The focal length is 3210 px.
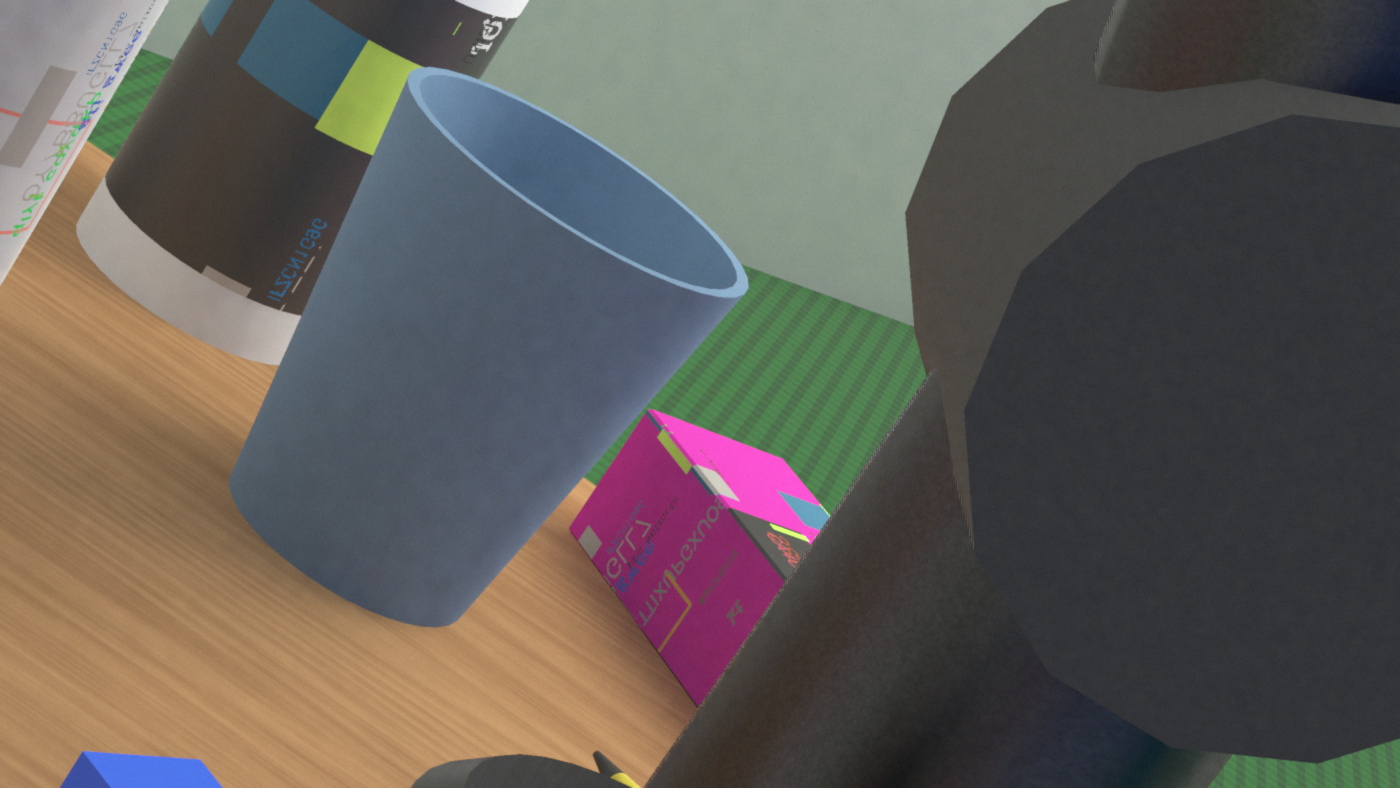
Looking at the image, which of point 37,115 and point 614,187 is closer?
point 37,115

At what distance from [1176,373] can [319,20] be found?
44.0cm

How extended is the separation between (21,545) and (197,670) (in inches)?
1.68

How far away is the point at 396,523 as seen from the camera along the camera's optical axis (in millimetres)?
690

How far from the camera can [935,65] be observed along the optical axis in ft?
13.850

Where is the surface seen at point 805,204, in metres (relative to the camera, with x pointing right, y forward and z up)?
(0.139, 4.239, 0.250)

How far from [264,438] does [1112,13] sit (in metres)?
0.351

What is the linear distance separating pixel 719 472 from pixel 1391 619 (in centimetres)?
43.8

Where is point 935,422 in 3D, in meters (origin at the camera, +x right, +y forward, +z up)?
(0.029, 0.391, -0.003)

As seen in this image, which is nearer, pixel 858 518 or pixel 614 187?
pixel 858 518

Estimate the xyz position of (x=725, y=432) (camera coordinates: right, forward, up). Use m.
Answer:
(0.028, 3.520, -0.042)

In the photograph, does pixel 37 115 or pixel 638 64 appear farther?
pixel 638 64

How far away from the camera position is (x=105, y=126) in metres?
3.193

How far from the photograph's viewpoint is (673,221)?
2.414 feet

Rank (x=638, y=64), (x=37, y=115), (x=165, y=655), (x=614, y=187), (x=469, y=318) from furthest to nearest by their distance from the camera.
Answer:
(x=638, y=64) > (x=614, y=187) > (x=469, y=318) > (x=165, y=655) > (x=37, y=115)

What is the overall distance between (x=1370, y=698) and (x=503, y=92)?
1.306ft

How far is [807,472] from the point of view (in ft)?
11.712

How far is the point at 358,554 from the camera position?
0.694 meters

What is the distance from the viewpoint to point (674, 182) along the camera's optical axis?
13.382 feet

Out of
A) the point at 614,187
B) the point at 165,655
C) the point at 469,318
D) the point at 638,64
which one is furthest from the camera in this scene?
the point at 638,64

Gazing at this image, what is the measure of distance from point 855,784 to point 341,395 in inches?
12.51

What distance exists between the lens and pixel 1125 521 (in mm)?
359

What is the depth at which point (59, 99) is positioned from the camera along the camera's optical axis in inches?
22.25
